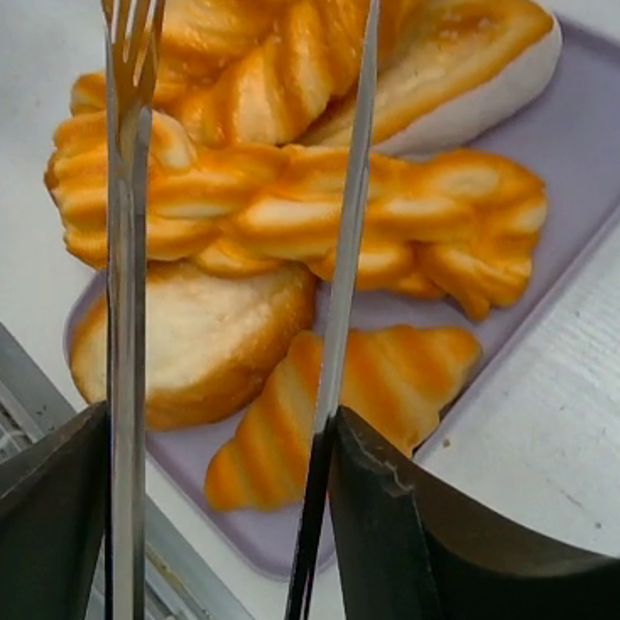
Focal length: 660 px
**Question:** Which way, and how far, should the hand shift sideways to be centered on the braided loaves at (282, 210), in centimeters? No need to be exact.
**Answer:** Right by 2 cm.

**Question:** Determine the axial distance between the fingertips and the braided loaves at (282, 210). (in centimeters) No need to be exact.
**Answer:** About 15 cm.

